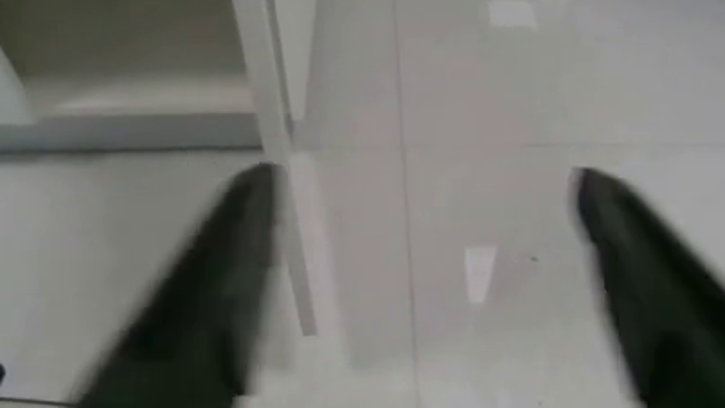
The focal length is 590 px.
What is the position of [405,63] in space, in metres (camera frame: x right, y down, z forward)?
(0.087, -0.283, 1.186)

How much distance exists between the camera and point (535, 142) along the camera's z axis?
1046 millimetres

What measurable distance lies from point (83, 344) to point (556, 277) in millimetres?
672

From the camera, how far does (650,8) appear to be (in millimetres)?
1320

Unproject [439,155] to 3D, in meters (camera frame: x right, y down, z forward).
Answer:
(0.135, -0.085, 1.028)

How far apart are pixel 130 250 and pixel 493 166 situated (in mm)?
602

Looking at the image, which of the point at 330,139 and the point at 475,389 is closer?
the point at 475,389

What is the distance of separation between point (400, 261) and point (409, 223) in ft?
0.240

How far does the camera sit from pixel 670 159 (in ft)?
3.372

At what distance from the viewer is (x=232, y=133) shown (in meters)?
1.018

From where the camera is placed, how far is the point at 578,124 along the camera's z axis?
1077 millimetres

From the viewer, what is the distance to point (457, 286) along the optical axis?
863 millimetres

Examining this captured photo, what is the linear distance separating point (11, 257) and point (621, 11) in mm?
1293

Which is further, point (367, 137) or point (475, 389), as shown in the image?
point (367, 137)

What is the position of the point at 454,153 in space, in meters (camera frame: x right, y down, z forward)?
(0.160, -0.088, 1.031)

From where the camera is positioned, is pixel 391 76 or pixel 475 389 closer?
pixel 475 389

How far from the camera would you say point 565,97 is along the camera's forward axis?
1124 millimetres

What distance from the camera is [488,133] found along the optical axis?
1059mm

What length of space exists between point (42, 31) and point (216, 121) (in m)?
0.352

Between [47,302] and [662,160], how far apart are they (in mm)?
1018

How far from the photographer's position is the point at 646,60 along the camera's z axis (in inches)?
47.20
